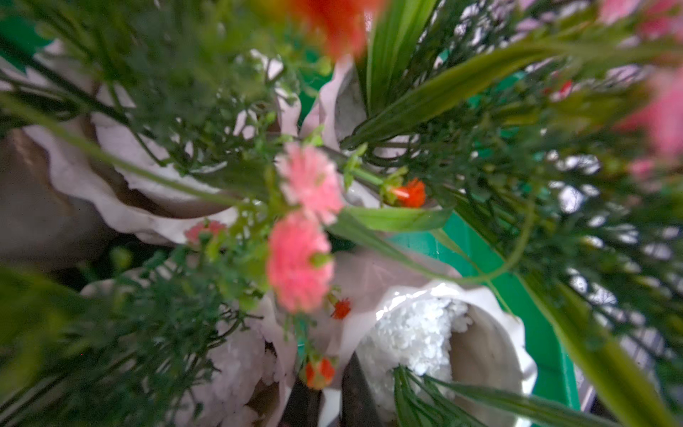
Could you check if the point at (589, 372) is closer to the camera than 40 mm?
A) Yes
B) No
B) No
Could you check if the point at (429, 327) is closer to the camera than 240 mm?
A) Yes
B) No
A) Yes
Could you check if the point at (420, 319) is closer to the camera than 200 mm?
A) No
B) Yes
B) Yes
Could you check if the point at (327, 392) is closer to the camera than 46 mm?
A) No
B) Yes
A) No
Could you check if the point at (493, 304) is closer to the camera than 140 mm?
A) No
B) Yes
B) Yes
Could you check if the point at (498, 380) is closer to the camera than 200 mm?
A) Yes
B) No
A) Yes
